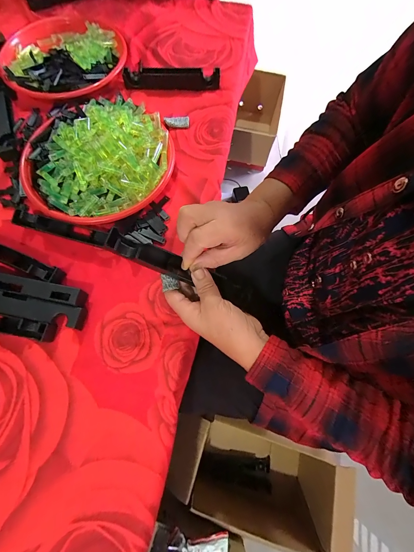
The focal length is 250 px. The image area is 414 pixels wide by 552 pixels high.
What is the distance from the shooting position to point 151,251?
301mm

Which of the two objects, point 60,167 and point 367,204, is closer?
point 367,204

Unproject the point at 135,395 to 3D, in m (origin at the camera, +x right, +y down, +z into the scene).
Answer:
(-0.098, 0.161, 0.343)

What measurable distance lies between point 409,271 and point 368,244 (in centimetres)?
5.6

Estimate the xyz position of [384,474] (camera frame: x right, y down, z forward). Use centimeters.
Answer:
(16.5, 18.6, 25.1)

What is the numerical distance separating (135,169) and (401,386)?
0.423 m

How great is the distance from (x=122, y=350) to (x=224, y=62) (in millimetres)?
638

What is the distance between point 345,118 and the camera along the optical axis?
329mm

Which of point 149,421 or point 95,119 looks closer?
point 149,421

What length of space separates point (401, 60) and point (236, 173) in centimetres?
88.9

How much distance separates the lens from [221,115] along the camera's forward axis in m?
0.503

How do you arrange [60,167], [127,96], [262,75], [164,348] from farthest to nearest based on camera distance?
[262,75], [127,96], [60,167], [164,348]

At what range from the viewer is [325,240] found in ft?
1.054

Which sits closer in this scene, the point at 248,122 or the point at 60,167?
the point at 60,167

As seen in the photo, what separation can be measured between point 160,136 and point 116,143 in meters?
0.082

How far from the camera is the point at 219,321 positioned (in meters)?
0.285

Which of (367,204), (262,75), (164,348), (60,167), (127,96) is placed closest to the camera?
(367,204)

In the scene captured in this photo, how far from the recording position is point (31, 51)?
508 millimetres

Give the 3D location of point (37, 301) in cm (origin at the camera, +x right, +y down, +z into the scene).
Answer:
(-23.9, 3.5, 34.7)

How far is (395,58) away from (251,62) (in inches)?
23.13

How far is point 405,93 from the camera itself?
0.248m

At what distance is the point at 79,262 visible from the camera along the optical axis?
392 mm

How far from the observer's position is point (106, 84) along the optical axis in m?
0.493
